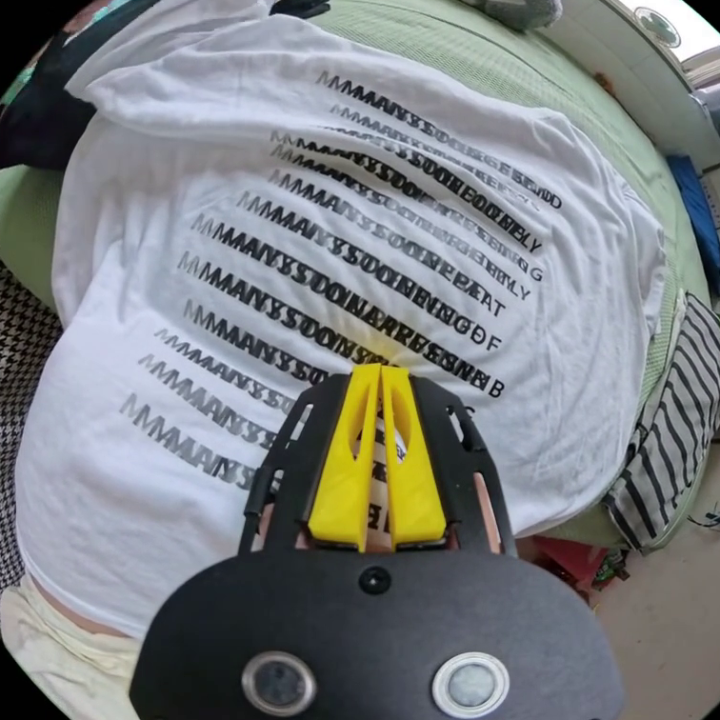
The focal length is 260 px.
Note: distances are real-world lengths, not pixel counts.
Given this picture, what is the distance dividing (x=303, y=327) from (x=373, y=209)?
83 mm

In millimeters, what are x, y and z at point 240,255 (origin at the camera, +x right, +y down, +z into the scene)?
(-69, -60, 138)

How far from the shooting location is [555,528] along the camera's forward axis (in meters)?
0.198

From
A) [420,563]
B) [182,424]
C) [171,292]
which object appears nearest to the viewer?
[420,563]

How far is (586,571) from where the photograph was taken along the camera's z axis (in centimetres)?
48.1

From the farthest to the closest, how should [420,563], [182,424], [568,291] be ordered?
[568,291] > [182,424] > [420,563]

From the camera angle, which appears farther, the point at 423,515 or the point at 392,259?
the point at 392,259

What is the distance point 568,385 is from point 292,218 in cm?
21.9

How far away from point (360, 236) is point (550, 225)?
166 millimetres

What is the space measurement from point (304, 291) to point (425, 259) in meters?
0.073

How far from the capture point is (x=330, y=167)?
0.146 meters

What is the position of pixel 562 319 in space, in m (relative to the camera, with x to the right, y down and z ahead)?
(0.152, -0.034, 0.162)

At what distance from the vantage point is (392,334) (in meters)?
0.147

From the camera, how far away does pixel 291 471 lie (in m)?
0.071

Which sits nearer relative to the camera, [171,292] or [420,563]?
[420,563]

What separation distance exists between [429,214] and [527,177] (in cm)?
12.2

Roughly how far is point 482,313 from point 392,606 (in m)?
0.155

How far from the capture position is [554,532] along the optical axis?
207 mm

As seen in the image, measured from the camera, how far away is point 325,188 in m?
0.144

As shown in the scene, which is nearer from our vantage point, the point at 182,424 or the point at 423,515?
the point at 423,515

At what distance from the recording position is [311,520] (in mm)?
59

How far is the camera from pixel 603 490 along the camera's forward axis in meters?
0.175

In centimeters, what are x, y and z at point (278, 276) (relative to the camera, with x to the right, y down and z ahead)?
(-4.5, -4.6, 14.0)
